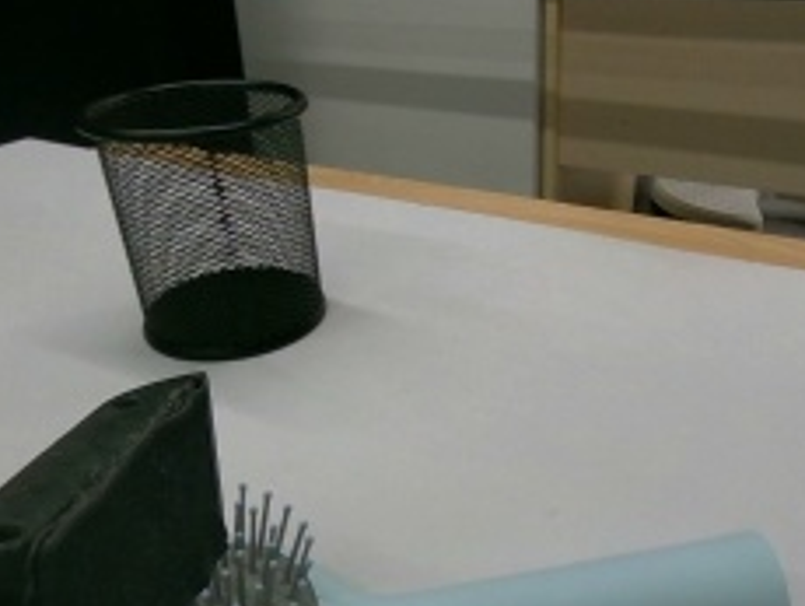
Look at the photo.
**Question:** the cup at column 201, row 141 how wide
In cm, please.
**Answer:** About 7.7 centimeters

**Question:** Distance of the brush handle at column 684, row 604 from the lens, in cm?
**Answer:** About 17.6 centimeters

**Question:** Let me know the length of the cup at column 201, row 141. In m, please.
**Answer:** About 0.127 meters

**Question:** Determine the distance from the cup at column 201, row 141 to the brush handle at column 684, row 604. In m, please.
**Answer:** About 0.225 meters

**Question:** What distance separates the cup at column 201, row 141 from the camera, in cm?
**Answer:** About 27.6 centimeters

